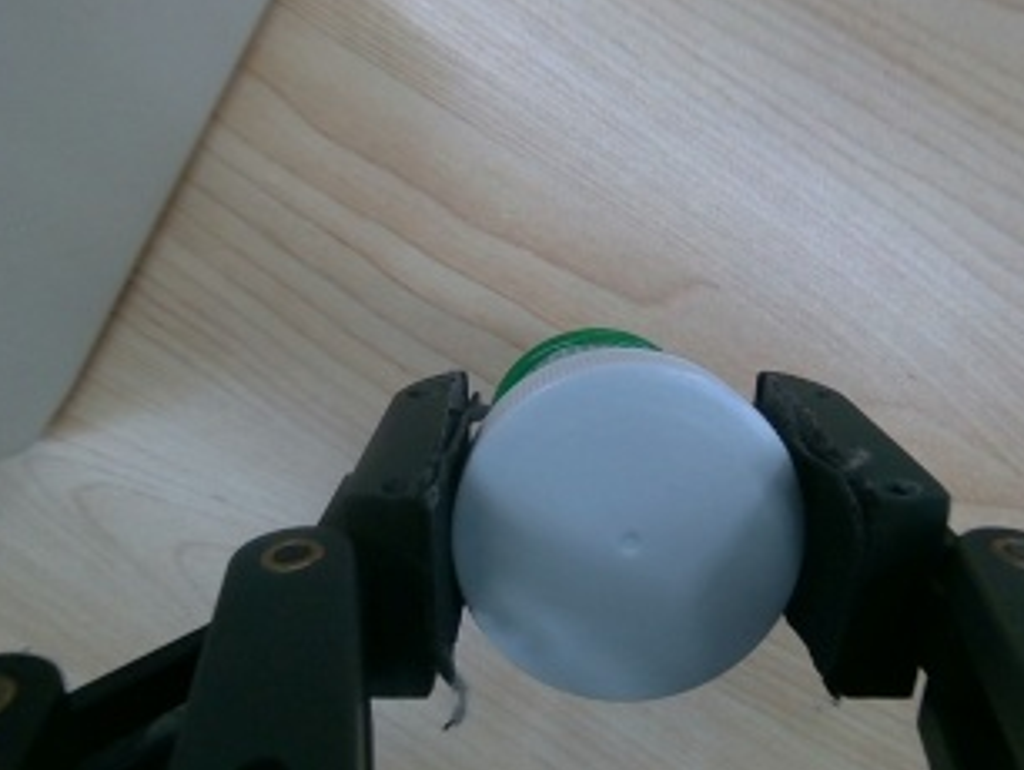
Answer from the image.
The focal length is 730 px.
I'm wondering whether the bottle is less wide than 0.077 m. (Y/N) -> Y
